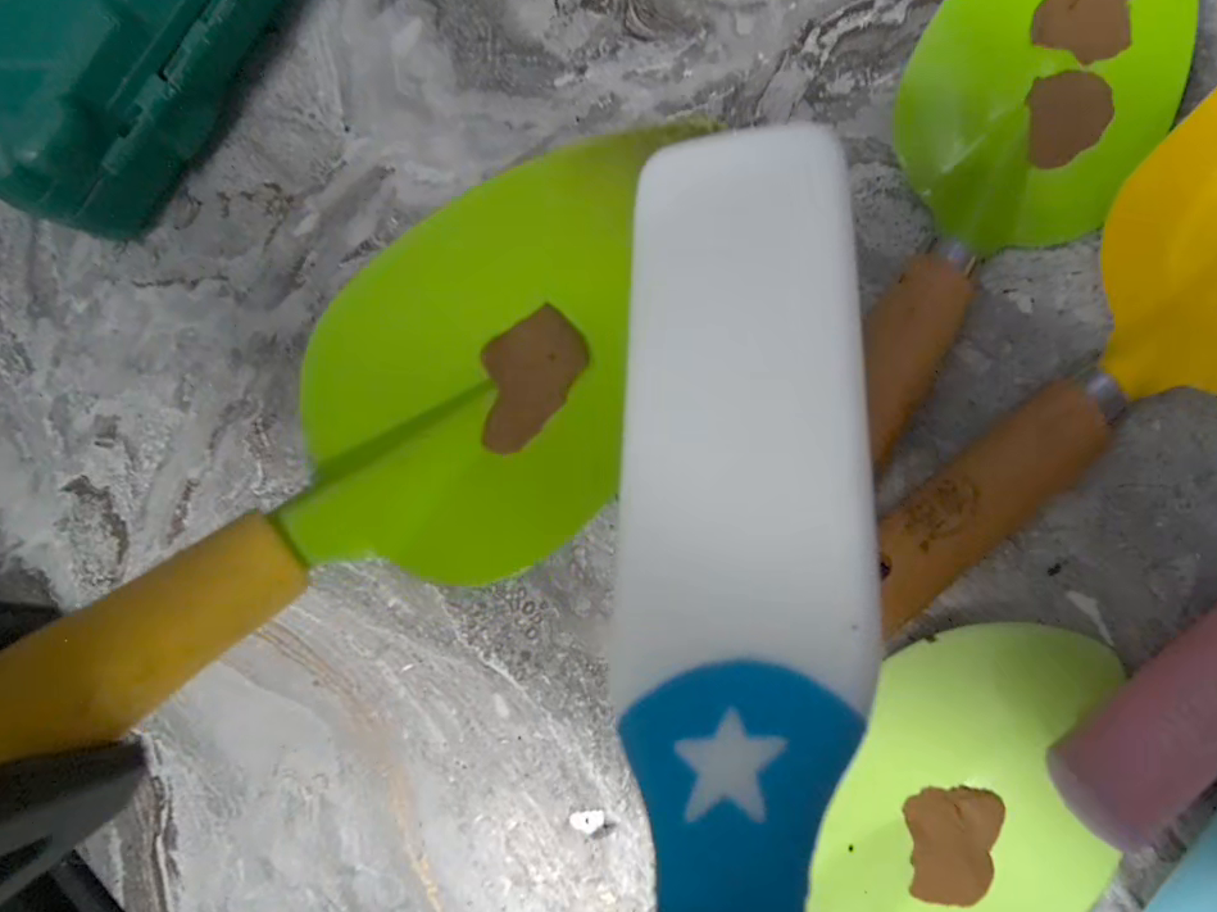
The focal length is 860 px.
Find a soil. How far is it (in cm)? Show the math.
Location: (532, 373)
Endpoints: (487, 415), (574, 327)
Apparent span = sqrt((574 - 487)^2 + (415 - 327)^2) = 124 px
Real span: about 2.4 cm
Distance = focal length * real span / apparent span = 860 * 2.4 / 124 = 16.6 cm
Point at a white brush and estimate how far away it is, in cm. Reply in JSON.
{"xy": [745, 395], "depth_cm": 11.7}
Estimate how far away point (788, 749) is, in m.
0.095
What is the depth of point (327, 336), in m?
0.176
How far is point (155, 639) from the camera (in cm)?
14.6
